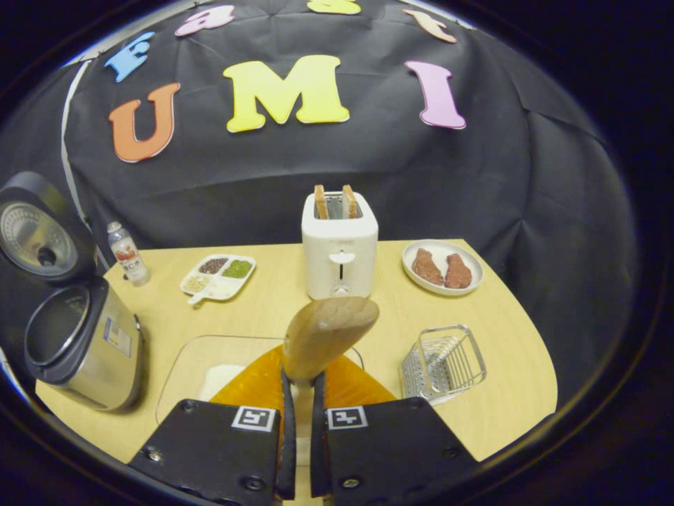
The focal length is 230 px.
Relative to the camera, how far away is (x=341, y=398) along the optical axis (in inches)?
3.13

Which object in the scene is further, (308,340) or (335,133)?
(335,133)

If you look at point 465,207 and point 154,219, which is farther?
point 465,207

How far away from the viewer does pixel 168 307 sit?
0.38m

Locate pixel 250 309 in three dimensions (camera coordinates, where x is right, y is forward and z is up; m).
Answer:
(-0.162, 0.397, -0.124)

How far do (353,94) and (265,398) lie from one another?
75.9 cm

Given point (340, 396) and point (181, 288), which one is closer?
point (340, 396)

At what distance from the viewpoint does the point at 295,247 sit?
1.974 feet

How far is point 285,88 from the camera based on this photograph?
485mm

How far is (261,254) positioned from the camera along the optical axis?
569mm

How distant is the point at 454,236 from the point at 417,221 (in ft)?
0.63

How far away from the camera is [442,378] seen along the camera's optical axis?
0.849 feet

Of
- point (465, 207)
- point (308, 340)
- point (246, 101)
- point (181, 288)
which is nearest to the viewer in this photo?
point (308, 340)

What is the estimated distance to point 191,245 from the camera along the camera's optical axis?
681 mm

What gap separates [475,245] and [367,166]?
590 mm

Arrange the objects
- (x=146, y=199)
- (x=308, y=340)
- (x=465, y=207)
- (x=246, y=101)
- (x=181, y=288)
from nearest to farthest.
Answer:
(x=308, y=340) < (x=181, y=288) < (x=246, y=101) < (x=146, y=199) < (x=465, y=207)

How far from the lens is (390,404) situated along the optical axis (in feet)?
0.22

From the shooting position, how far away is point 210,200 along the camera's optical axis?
619 millimetres

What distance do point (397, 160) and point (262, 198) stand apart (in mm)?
447

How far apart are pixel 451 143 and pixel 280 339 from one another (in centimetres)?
80.8

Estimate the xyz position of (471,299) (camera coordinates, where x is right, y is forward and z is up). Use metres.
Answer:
(0.293, 0.412, -0.106)

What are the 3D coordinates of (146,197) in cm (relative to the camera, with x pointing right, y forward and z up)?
(-63.1, 54.0, 22.6)

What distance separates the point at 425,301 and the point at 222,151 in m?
0.70
